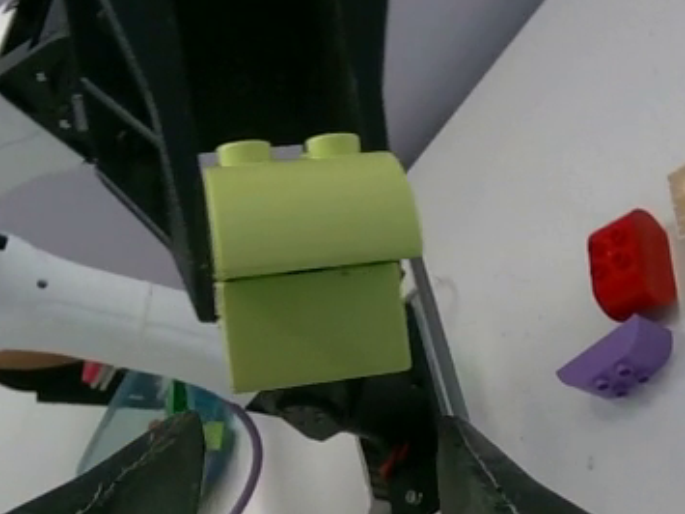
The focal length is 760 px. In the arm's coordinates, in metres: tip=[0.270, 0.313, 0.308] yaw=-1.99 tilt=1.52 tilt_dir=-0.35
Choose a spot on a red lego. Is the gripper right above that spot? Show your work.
Red lego: at (628, 250)
Where the gripper would land: right of the image
Error right in the image ≈ -0.067 m
Error up in the image ≈ 0.219 m
Image right, in the arm's axes = (cos(yaw), sin(yaw)) = (cos(-1.99), sin(-1.99)) = (-0.407, -0.913)
Image up, in the arm's axes = (-sin(yaw), cos(yaw)) = (0.913, -0.407)
Move = error right × image right + error up × image up = -0.067 × (-0.407, -0.913) + 0.219 × (0.913, -0.407) = (0.227, -0.028) m
Goal = tip + move = (0.270, 0.313) + (0.227, -0.028) = (0.497, 0.285) m
Length of the move = √(0.227² + (-0.028)²) = 0.229 m
Lined up (within 0.02 m)? 0.229 ≥ 0.02, so no
